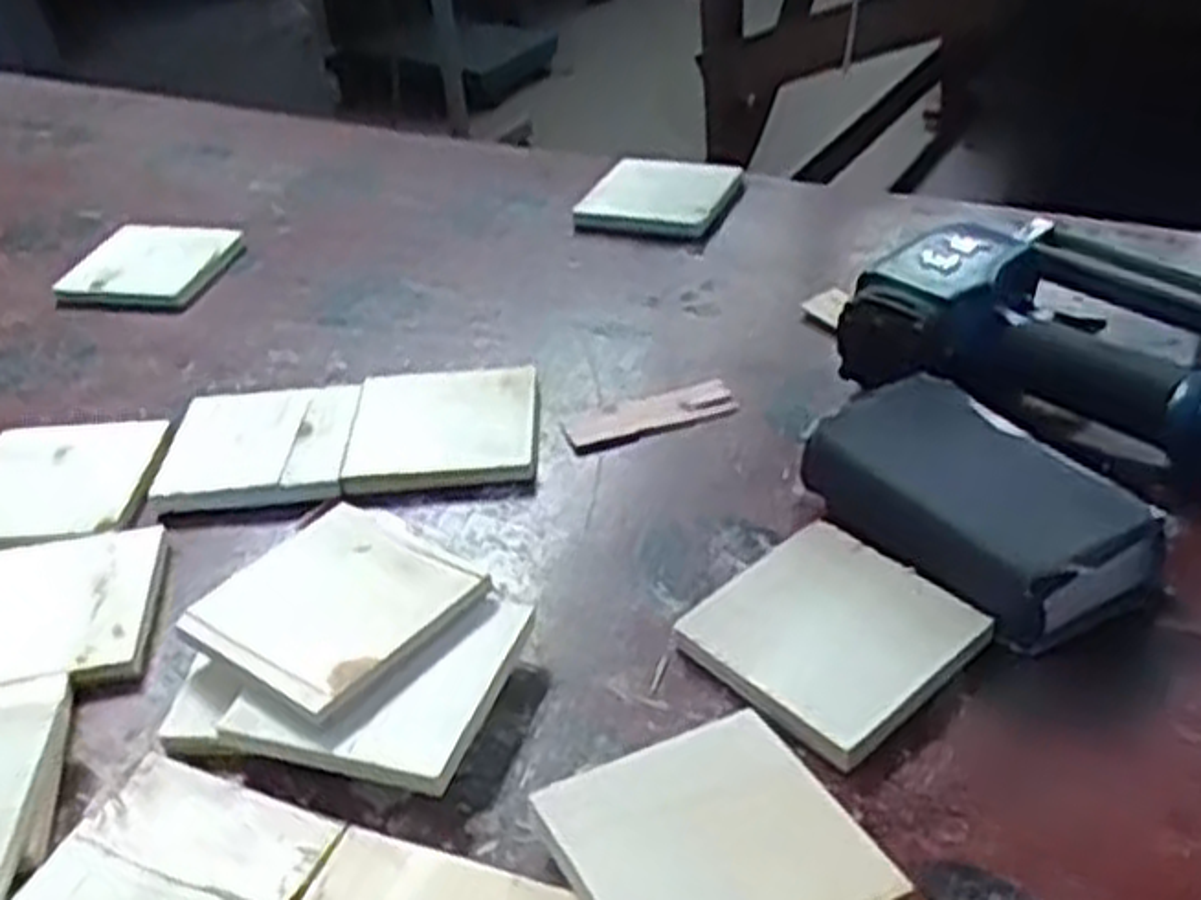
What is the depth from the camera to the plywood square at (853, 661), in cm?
48.6
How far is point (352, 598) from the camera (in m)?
0.49
